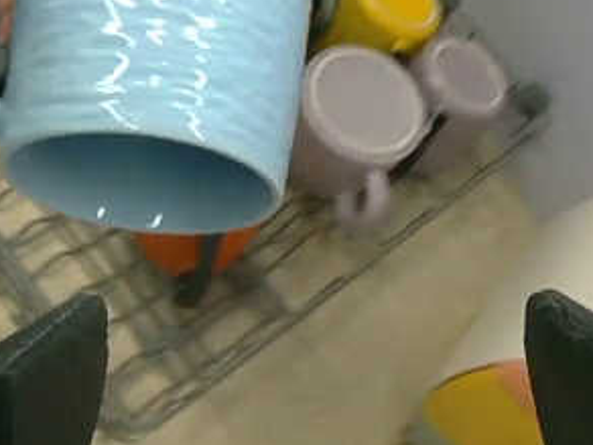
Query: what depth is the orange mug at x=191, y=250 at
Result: I'd say 21.2 inches.
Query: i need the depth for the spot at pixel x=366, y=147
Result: 23.1 inches.
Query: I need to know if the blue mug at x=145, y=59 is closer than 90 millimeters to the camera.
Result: No.
